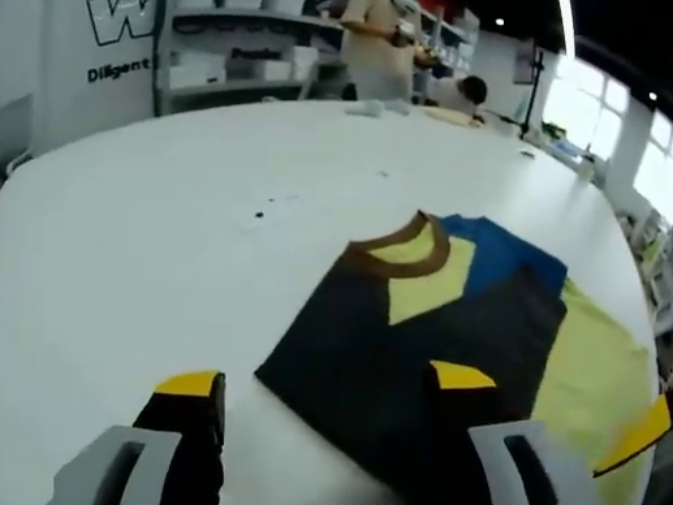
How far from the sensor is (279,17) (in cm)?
139.0

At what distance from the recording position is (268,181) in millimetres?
347

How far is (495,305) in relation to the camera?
226 mm

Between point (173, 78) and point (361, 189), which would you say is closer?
point (361, 189)

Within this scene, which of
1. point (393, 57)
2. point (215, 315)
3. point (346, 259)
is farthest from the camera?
point (393, 57)

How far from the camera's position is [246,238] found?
0.252 m

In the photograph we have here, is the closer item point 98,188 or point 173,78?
point 98,188

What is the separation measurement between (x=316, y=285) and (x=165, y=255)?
13.9 centimetres

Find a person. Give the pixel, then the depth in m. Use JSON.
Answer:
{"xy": [379, 42], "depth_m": 1.075}

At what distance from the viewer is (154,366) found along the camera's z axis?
0.139 meters

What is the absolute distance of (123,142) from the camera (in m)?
0.424

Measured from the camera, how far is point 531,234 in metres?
0.363

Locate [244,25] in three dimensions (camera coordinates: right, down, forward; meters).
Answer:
(-0.789, -2.001, 1.725)

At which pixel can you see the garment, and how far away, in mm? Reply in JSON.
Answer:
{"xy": [421, 348], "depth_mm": 183}

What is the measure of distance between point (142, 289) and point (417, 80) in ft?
12.305

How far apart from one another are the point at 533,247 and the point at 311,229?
29.1 centimetres

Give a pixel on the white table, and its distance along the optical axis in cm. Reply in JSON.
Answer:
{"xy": [134, 229], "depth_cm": 23.3}

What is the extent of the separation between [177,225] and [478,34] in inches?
244.72

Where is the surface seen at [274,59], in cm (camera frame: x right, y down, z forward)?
(-58.1, -185.8, 214.4)

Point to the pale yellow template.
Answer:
[596,367]

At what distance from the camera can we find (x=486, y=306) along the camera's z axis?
22.3 cm
